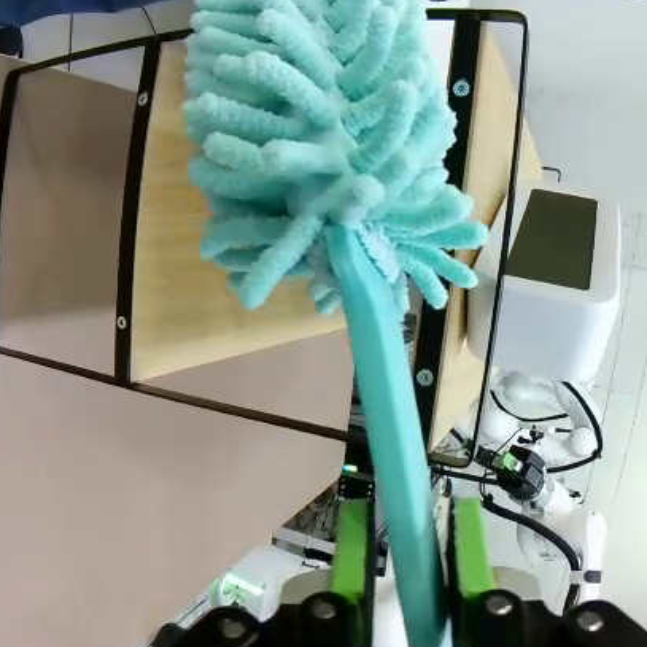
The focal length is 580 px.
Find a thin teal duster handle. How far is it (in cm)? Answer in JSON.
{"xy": [383, 379], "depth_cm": 12.6}
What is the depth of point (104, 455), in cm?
51.7
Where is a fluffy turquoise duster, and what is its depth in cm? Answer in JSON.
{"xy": [320, 118], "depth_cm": 11.1}
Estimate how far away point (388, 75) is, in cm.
11.7
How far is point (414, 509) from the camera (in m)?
0.126
